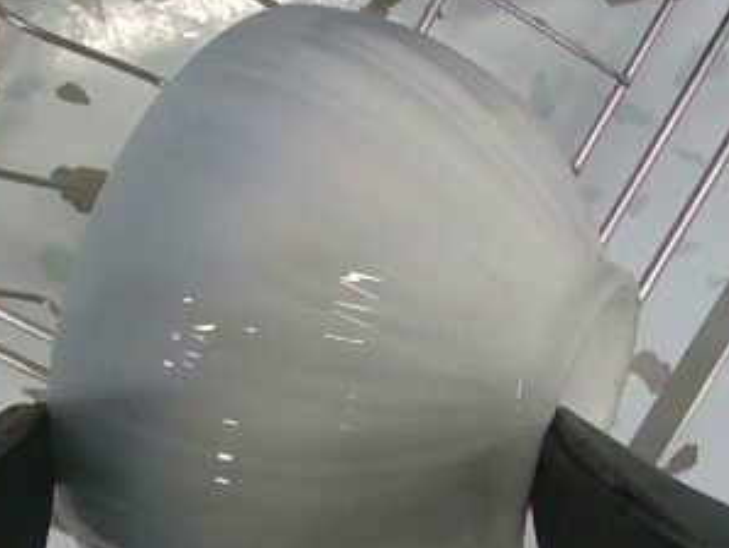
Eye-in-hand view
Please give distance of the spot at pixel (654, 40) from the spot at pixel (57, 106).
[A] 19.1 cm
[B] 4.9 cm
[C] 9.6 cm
A
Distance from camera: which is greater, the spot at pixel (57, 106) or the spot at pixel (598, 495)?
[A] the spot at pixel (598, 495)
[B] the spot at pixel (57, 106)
B
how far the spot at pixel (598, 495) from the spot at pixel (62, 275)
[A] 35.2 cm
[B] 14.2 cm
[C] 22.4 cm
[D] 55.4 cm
C
